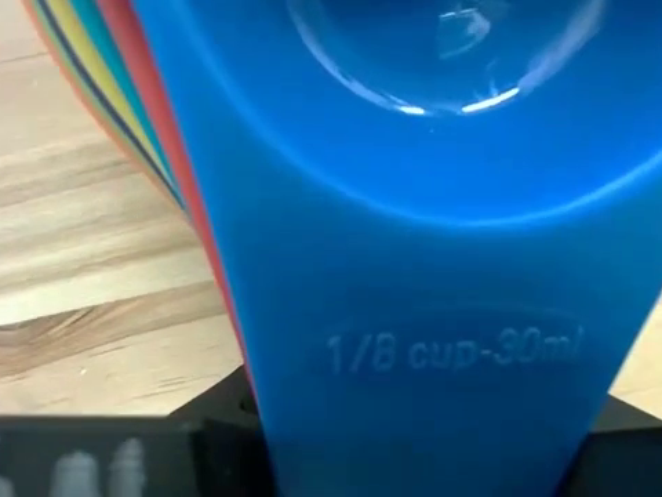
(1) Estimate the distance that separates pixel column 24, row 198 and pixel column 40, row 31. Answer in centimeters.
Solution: 3.8
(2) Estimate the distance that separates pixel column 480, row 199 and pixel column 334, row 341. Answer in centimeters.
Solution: 2.2
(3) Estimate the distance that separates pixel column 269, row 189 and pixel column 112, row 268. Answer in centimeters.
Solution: 8.8
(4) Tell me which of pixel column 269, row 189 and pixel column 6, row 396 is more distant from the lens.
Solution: pixel column 6, row 396
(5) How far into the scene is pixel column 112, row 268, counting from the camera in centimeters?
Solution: 11.7
